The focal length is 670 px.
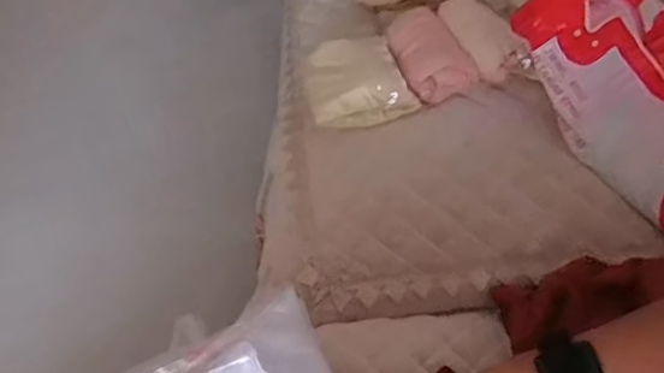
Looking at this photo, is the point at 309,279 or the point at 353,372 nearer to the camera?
the point at 353,372

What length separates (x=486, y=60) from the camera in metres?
0.70

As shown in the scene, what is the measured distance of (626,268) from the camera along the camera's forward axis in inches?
22.66

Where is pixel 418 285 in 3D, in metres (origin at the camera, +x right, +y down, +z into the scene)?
(0.083, 0.096, 0.650)

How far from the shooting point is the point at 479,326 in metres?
0.62

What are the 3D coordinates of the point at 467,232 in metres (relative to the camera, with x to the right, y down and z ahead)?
(0.132, 0.045, 0.661)

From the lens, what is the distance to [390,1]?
0.76m

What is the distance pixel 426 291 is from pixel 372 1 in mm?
335

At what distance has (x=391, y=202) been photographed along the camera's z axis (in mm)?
674

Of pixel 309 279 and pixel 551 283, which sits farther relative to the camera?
pixel 309 279

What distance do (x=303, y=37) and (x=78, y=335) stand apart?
57.8cm

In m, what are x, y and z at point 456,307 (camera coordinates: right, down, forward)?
(0.118, 0.115, 0.641)

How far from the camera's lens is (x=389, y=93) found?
2.241ft

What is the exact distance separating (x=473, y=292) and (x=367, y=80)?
0.24 metres

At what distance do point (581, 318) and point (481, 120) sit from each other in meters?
0.23

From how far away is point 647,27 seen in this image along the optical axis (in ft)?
2.12

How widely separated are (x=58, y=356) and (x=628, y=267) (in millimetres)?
808

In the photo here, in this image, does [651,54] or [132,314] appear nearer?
[651,54]

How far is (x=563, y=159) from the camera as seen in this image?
66.7 cm

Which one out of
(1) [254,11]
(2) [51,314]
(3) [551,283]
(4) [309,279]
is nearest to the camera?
(3) [551,283]

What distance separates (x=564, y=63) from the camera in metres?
0.62

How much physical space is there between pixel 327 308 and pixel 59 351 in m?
0.56

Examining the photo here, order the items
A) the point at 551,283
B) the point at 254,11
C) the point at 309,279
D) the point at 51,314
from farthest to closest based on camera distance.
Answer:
the point at 254,11
the point at 51,314
the point at 309,279
the point at 551,283
